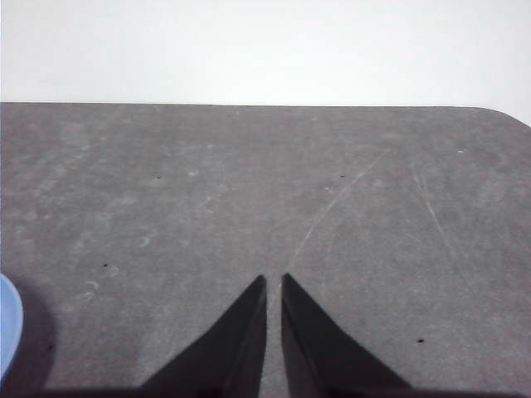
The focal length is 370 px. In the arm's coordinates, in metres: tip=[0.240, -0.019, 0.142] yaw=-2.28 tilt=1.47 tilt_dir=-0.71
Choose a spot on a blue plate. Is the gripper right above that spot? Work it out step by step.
Blue plate: pixel (6, 324)
Spot straight below the gripper: below the image
Offset right in the image ≈ -0.175 m
Offset up in the image ≈ 0.083 m
Image right, in the arm's axes = (cos(yaw), sin(yaw)) = (cos(-2.28), sin(-2.28)) = (-0.651, -0.759)
Image up, in the arm's axes = (-sin(yaw), cos(yaw)) = (0.759, -0.651)
Move = offset right × image right + offset up × image up = -0.175 × (-0.651, -0.759) + 0.083 × (0.759, -0.651) = (0.177, 0.079) m
New position = tip + move = (0.240, -0.019) + (0.177, 0.079) = (0.417, 0.060) m
Distance to move = √(0.177² + 0.079²) = 0.194 m
Lined up (within 0.02 m)? 0.194 ≥ 0.02, so no
